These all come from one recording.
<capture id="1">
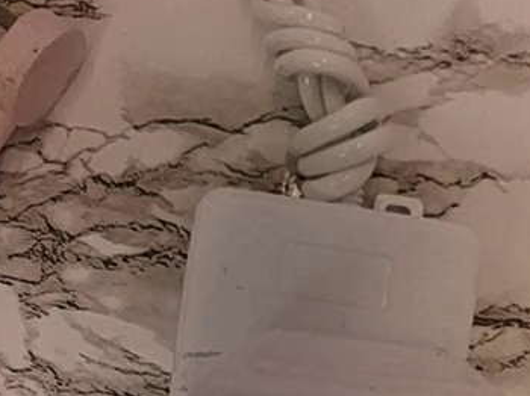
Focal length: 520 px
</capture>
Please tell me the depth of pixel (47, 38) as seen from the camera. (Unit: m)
0.143 metres
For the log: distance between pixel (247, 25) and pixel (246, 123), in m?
0.036 metres
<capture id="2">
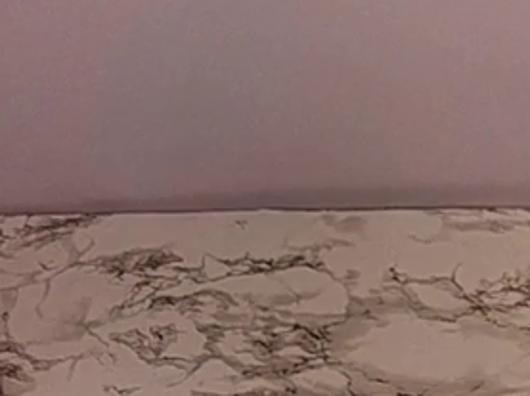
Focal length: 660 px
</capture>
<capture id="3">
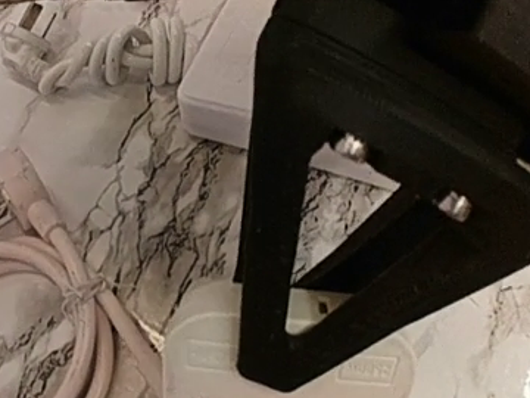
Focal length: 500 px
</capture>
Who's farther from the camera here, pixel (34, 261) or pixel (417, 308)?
pixel (34, 261)
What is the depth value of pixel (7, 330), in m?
0.189 metres
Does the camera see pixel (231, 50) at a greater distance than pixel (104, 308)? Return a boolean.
true
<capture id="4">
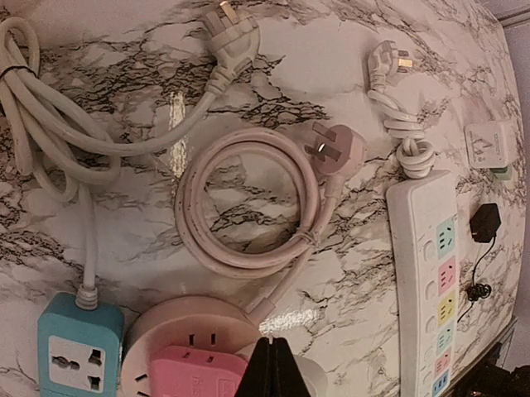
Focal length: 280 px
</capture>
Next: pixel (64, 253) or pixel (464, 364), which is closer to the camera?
pixel (64, 253)
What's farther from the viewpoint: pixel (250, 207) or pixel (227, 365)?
pixel (250, 207)
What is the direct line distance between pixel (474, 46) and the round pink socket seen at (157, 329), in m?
0.544 metres
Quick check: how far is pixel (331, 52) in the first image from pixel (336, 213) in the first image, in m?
0.055 metres
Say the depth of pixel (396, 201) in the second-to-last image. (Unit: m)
0.126 metres
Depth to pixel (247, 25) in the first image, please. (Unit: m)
0.176 metres
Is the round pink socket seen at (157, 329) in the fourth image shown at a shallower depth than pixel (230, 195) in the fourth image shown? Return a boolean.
true
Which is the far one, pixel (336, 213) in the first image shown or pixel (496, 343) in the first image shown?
pixel (496, 343) in the first image shown
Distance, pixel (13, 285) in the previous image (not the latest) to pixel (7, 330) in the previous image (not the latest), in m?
0.021 metres
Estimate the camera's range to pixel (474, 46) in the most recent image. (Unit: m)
0.320 metres
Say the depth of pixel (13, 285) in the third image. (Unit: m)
0.199 metres
